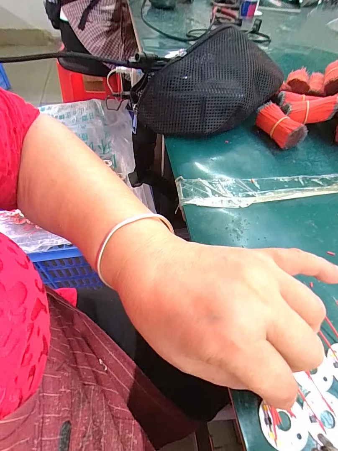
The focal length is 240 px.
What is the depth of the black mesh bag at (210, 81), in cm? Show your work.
Edge pixels: (152, 131), (260, 48)
Physical span ≈ 20.0 cm
Span in the image = √((260 − 152)² + (131 − 48)²) = 136 px
Distance from the camera = focal length × physical span ÷ span in the image = 240 × 20.0 ÷ 136 = 35.3 cm
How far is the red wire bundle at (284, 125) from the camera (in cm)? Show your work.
Edge pixels: (259, 108), (302, 140)
Physical span ≈ 7.8 cm
Span in the image = √((302 − 259)² + (140 − 108)²) = 54 px
Distance from the camera = focal length × physical span ÷ span in the image = 240 × 7.8 ÷ 54 = 34.7 cm
